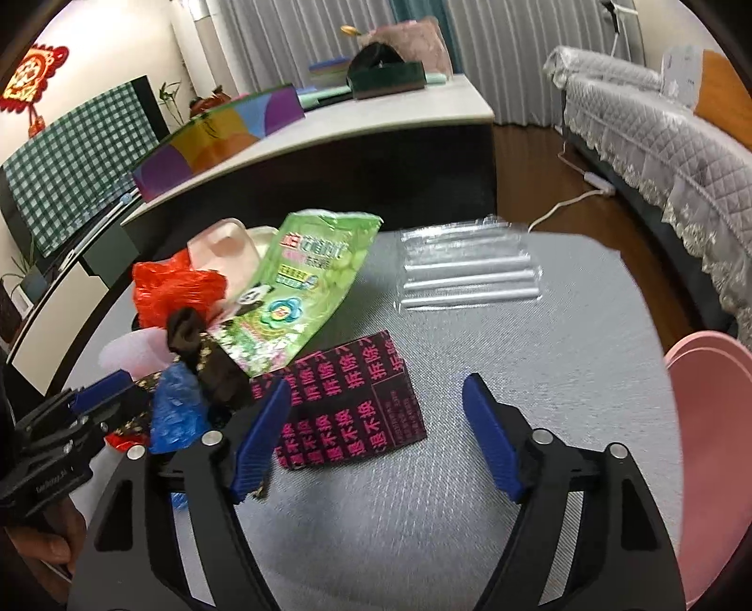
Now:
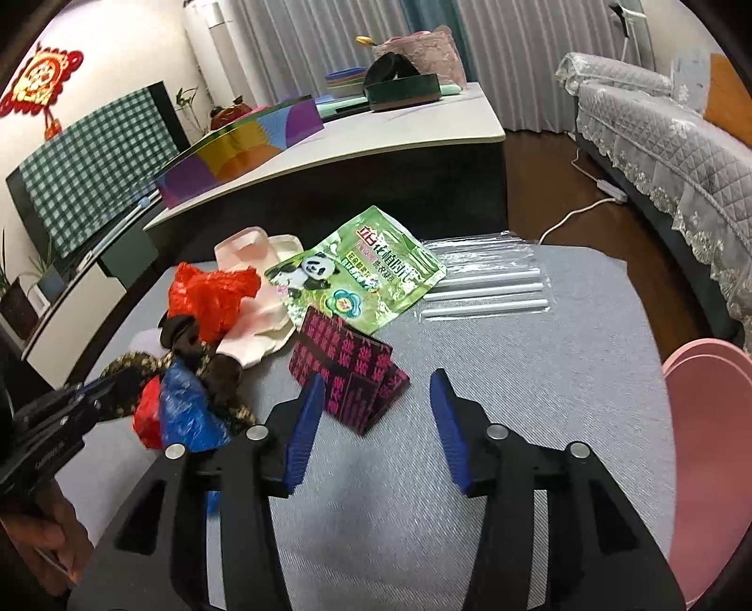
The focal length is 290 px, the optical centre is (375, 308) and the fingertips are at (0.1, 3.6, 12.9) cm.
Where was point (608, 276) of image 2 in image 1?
[603, 265]
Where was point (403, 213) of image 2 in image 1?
[386, 202]
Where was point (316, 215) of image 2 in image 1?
[295, 204]
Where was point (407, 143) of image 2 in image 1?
[390, 125]
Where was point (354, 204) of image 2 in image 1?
[335, 193]
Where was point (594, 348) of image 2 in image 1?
[592, 340]
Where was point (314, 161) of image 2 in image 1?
[293, 146]
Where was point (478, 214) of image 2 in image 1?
[464, 200]
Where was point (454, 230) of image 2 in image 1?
[440, 217]
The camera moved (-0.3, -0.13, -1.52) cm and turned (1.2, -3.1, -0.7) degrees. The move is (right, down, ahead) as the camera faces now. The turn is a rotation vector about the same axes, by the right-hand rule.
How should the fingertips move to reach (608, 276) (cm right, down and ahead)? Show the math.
Same point in image 1: (603, 265)
Lens distortion: too large to triangulate
Estimated depth ≈ 17.9 cm
Right of the camera ≈ 19.0 cm
Down from the camera ≈ -2.6 cm
Offset = (right, down, depth) − fingertips = (19.0, -2.6, 17.9) − (0.1, 3.6, 12.9) = (18.9, -6.2, 5.0) cm
Between the fingers? no
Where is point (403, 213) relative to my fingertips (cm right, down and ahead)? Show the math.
Same point in image 1: (386, 202)
Lens distortion: small
Corrected for the turn = (386, 202) rotated by (-1.2, 3.1, 0.7) degrees = (403, 209)
Shift in y = 209 − 213 = -4 px, too small to triangulate
Estimated depth ≈ 25.1 cm
Right of the camera ≈ 2.5 cm
Down from the camera ≈ -8.6 cm
Offset = (right, down, depth) − fingertips = (2.5, -8.6, 25.1) − (0.1, 3.6, 12.9) = (2.4, -12.2, 12.2) cm
Between the fingers? no
